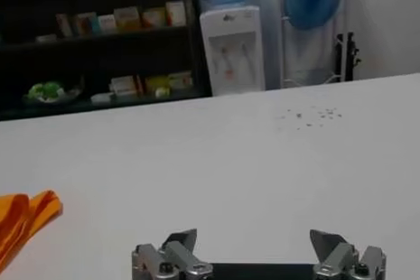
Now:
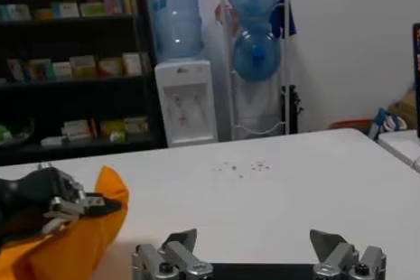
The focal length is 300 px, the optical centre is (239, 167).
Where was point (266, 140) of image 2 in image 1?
[331, 86]
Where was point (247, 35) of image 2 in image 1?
out of view
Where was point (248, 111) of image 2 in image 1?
[299, 63]
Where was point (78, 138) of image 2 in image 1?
[125, 94]
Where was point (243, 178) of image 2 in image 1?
[310, 126]
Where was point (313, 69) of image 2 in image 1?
[376, 12]
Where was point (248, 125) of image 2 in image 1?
[298, 78]
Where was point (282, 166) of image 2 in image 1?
[356, 113]
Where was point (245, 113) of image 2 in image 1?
[295, 65]
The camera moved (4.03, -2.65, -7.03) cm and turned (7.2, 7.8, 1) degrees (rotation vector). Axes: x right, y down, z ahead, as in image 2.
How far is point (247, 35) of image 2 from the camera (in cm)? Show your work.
Match in image 1: out of view, so can't triangulate
Depth by eye ≈ 162.0 cm
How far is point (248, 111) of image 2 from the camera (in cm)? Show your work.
Match in image 1: (299, 63)
Lens distortion: small
With the camera's turn undone = (299, 63) rotated by (-7.2, -7.8, -1) degrees = (255, 104)
Shift in x = 255 − 248 = 7 px, too small to triangulate
Depth by eye ≈ 206.5 cm
